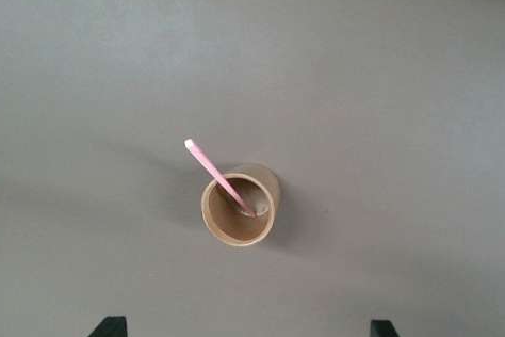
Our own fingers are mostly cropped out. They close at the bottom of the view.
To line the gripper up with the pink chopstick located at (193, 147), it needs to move 7 cm to the left.
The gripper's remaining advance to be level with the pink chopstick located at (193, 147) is 22 cm.
